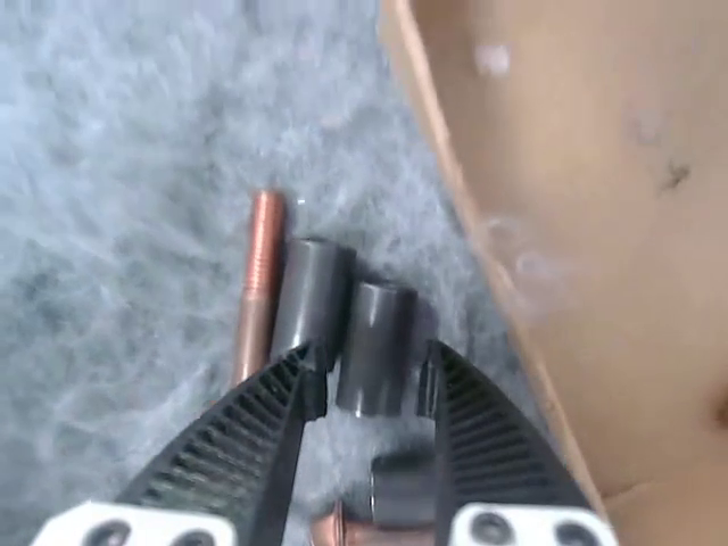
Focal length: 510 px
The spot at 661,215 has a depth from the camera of 14.3cm.
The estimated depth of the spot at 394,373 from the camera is 13.5cm.
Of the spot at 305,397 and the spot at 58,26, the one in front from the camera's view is the spot at 305,397.
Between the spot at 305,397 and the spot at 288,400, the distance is 1.0cm.
